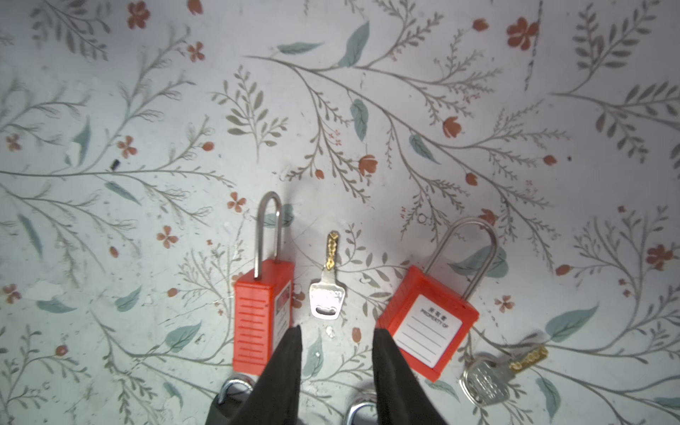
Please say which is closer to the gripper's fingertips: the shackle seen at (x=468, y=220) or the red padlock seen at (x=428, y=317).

the red padlock

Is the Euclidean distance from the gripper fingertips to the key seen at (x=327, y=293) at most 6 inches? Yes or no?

yes

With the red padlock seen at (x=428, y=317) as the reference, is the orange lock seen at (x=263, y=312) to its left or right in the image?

left

